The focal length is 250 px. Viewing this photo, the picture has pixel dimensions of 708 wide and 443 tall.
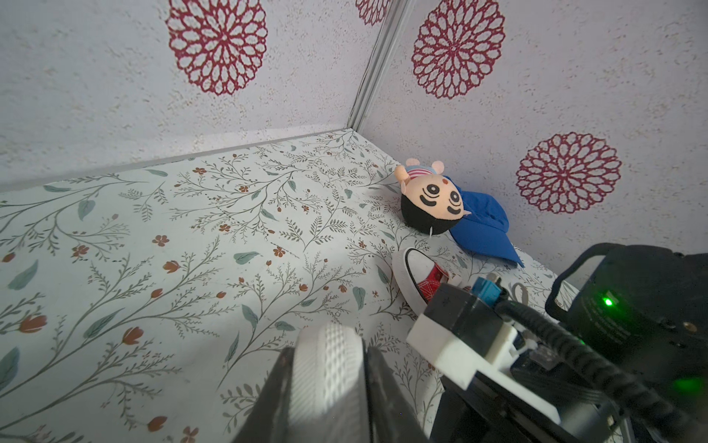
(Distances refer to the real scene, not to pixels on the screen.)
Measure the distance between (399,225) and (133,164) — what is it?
1.438ft

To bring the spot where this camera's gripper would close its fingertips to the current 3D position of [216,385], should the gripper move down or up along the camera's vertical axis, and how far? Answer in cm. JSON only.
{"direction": "down", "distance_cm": 8.5}

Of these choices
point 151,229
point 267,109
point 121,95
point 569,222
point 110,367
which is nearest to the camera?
point 110,367

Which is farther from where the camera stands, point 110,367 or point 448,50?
point 448,50

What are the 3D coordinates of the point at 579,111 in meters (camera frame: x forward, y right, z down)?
(0.514, 0.505, -0.210)

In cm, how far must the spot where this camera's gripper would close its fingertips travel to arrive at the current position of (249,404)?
17.2

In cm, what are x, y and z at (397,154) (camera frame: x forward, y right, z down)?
(79.2, 19.4, -19.5)

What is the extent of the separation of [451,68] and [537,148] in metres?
0.28

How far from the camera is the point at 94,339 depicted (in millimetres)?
209

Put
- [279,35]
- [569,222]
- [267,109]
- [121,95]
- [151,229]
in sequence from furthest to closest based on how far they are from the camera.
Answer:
[569,222] > [267,109] > [279,35] > [121,95] > [151,229]

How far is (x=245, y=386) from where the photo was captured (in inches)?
8.73

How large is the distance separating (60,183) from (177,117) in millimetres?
169

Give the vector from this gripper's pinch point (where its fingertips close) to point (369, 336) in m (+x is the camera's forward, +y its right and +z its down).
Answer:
(0.197, 0.038, 0.080)

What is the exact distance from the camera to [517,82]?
1.829 feet

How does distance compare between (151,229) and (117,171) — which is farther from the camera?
(117,171)

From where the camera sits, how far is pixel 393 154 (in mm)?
798

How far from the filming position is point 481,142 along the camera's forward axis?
640mm

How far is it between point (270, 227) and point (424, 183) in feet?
1.00

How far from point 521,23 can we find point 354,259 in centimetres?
59.4

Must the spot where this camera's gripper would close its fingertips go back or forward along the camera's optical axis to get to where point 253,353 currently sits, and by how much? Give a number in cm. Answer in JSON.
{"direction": "forward", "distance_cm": 14.7}

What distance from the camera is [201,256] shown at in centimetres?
29.5

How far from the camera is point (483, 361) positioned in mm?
131

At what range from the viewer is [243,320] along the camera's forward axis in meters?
0.26

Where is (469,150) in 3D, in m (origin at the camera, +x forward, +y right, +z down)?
(0.663, 0.356, -0.174)

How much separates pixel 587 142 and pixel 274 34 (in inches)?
26.19

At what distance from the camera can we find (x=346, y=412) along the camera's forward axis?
6.5 cm

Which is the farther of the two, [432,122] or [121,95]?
[432,122]
